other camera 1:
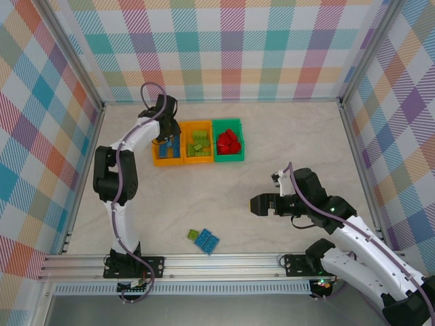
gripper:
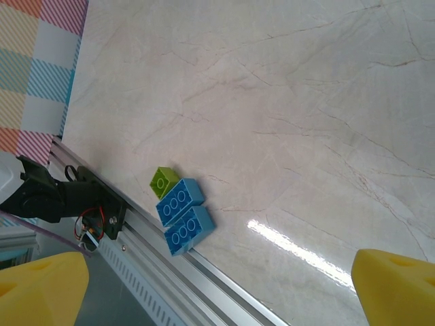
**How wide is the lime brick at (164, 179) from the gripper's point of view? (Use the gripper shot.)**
0.038m

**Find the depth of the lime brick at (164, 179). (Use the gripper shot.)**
0.342m

